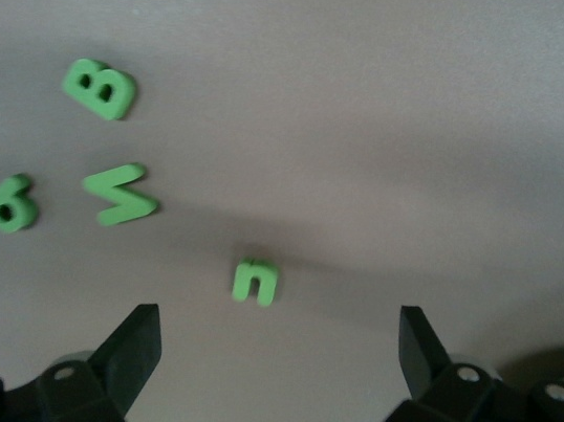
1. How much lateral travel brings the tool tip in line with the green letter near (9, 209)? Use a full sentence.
The left-right offset of the green letter near (9, 209) with respect to the end effector is 16.4 centimetres left.
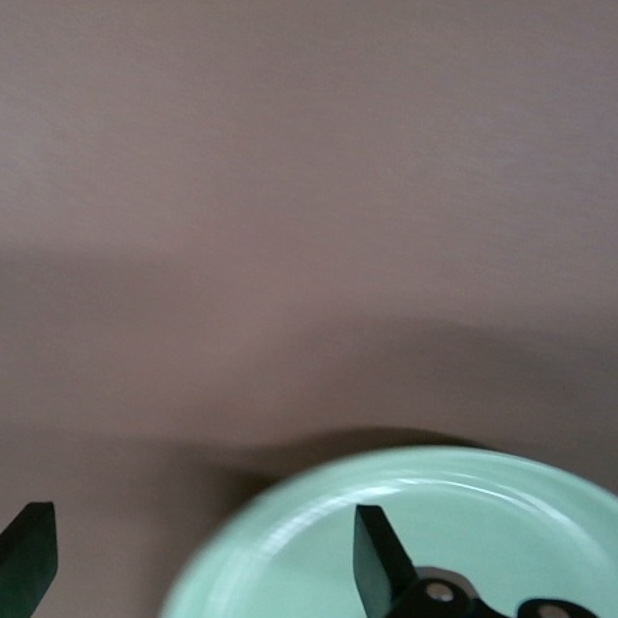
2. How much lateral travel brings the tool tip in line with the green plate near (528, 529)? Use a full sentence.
The left-right offset of the green plate near (528, 529) with respect to the end effector is 11.8 centimetres right.
